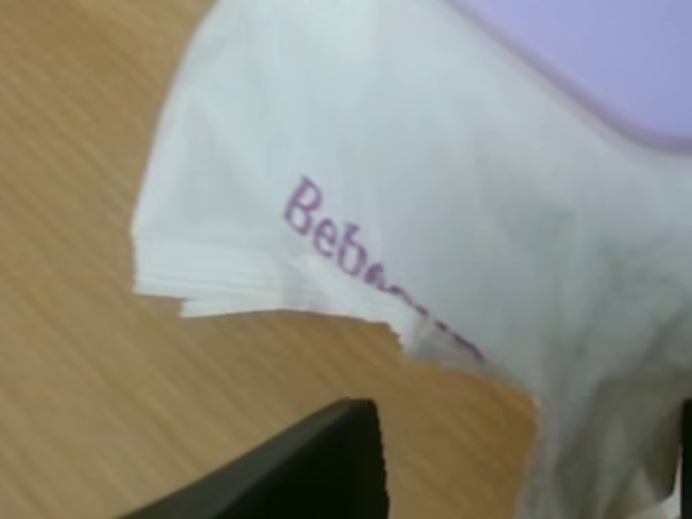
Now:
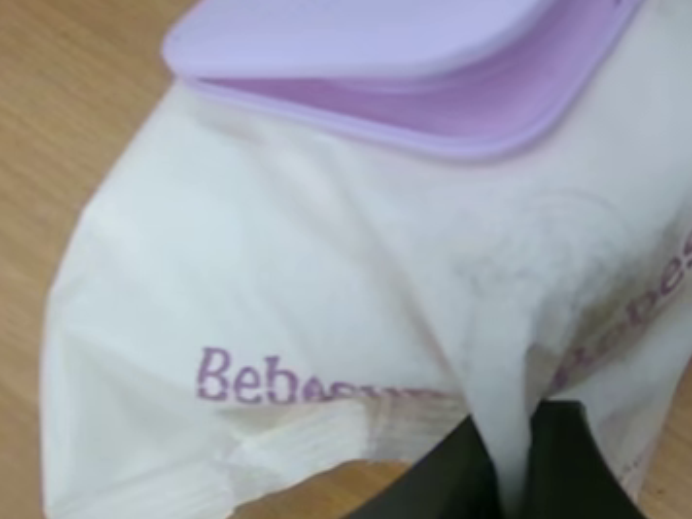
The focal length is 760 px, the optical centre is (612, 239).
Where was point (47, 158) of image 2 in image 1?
out of view
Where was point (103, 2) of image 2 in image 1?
out of view
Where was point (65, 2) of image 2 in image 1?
out of view
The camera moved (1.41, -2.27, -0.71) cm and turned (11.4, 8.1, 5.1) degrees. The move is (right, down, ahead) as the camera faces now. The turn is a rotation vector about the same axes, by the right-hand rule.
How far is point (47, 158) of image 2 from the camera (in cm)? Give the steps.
In image 1: out of view, so can't triangulate
Depth ≈ 22.8 cm
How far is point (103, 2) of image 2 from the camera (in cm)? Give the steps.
In image 1: out of view, so can't triangulate
Depth ≈ 25.9 cm
